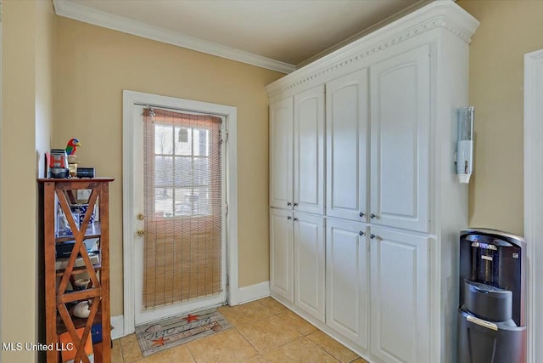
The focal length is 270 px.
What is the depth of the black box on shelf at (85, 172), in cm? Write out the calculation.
Edges: (76, 172), (95, 172)
Physical size ≈ 12.1 cm
Size in pixels = 95 - 76 = 19 px
Distance = focal length · physical size / size in pixels = 270 · 12.1 / 19 = 171.9 cm
